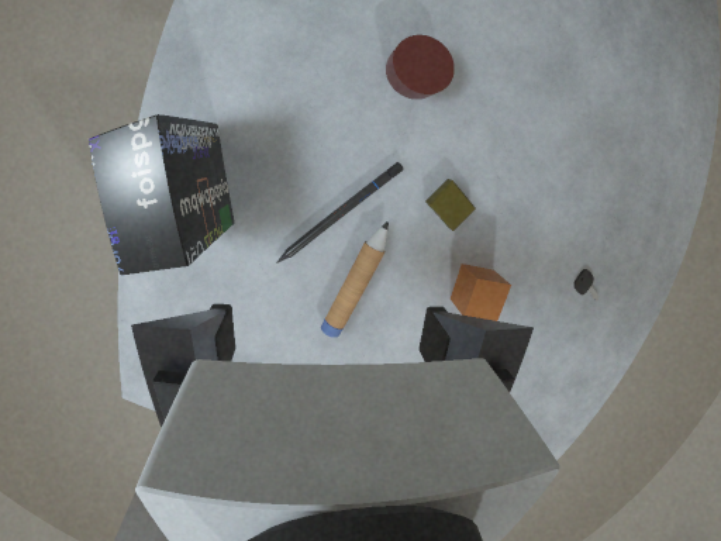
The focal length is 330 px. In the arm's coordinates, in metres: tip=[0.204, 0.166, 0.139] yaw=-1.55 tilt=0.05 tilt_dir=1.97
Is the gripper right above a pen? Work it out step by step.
Pen: at (342, 210)
Going straight down, the gripper lands at: (327, 236)
Offset right in the image ≈ 0.010 m
Offset up in the image ≈ 0.023 m
Image right, in the arm's axes = (cos(yaw), sin(yaw)) = (cos(-1.55), sin(-1.55)) = (0.021, -1.000)
Image up, in the arm's axes = (-sin(yaw), cos(yaw)) = (1.000, 0.021)
Move = offset right × image right + offset up × image up = 0.010 × (0.021, -1.000) + 0.023 × (1.000, 0.021) = (0.023, -0.010) m
Goal = tip + move = (0.204, 0.166) + (0.023, -0.010) = (0.227, 0.156) m
Length of the move = √(0.023² + (-0.010)²) = 0.025 m
Lined up (within 0.02 m)? 0.025 ≥ 0.02, so no
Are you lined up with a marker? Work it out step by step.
Marker: at (355, 283)
Going straight down, the gripper lands at: (327, 236)
Offset right in the image ≈ 0.023 m
Offset up in the image ≈ -0.031 m
Image right, in the arm's axes = (cos(yaw), sin(yaw)) = (cos(-1.55), sin(-1.55)) = (0.021, -1.000)
Image up, in the arm's axes = (-sin(yaw), cos(yaw)) = (1.000, 0.021)
Move = offset right × image right + offset up × image up = 0.023 × (0.021, -1.000) + (-0.031) × (1.000, 0.021) = (-0.031, -0.024) m
Goal = tip + move = (0.204, 0.166) + (-0.031, -0.024) = (0.173, 0.142) m
Length of the move = √((-0.031)² + (-0.024)²) = 0.039 m
Lined up (within 0.02 m)? 0.039 ≥ 0.02, so no
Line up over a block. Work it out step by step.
Block: at (451, 204)
Going straight down, the gripper lands at: (327, 236)
Offset right in the image ≈ 0.092 m
Offset up in the image ≈ 0.033 m
Image right, in the arm's axes = (cos(yaw), sin(yaw)) = (cos(-1.55), sin(-1.55)) = (0.021, -1.000)
Image up, in the arm's axes = (-sin(yaw), cos(yaw)) = (1.000, 0.021)
Move = offset right × image right + offset up × image up = 0.092 × (0.021, -1.000) + 0.033 × (1.000, 0.021) = (0.035, -0.091) m
Goal = tip + move = (0.204, 0.166) + (0.035, -0.091) = (0.239, 0.075) m
Length of the move = √(0.035² + (-0.091)²) = 0.097 m
Already lined up (within 0.02 m)? 0.097 ≥ 0.02, so no
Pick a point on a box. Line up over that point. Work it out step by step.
Box: at (161, 190)
Going straight down, the gripper lands at: (327, 236)
Offset right in the image ≈ -0.083 m
Offset up in the image ≈ 0.049 m
Image right, in the arm's axes = (cos(yaw), sin(yaw)) = (cos(-1.55), sin(-1.55)) = (0.021, -1.000)
Image up, in the arm's axes = (-sin(yaw), cos(yaw)) = (1.000, 0.021)
Move = offset right × image right + offset up × image up = -0.083 × (0.021, -1.000) + 0.049 × (1.000, 0.021) = (0.047, 0.084) m
Goal = tip + move = (0.204, 0.166) + (0.047, 0.084) = (0.251, 0.250) m
Length of the move = √(0.047² + 0.084²) = 0.096 m
Already lined up (within 0.02 m)? 0.096 ≥ 0.02, so no
